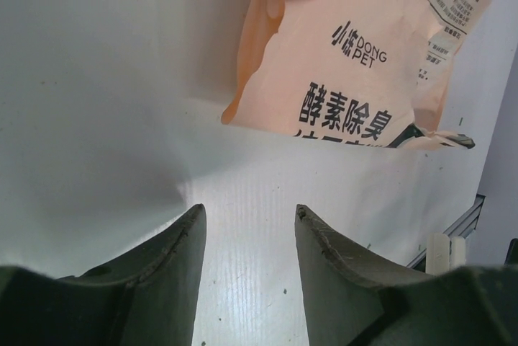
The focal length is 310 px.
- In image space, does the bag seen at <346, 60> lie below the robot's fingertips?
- no
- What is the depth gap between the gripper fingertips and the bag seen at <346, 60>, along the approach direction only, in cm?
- about 7.5 centimeters
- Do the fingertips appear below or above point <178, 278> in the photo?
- above
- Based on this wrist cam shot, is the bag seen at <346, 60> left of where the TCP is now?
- no
